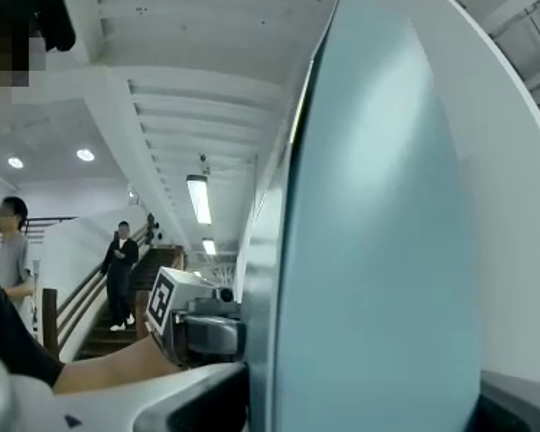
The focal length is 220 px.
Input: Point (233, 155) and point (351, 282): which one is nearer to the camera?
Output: point (351, 282)
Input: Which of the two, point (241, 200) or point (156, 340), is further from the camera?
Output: point (241, 200)
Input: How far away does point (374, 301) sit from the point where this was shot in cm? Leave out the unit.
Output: 5.7
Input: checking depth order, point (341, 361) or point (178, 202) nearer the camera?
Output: point (341, 361)
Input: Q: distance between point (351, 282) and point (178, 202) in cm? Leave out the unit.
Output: 378.8
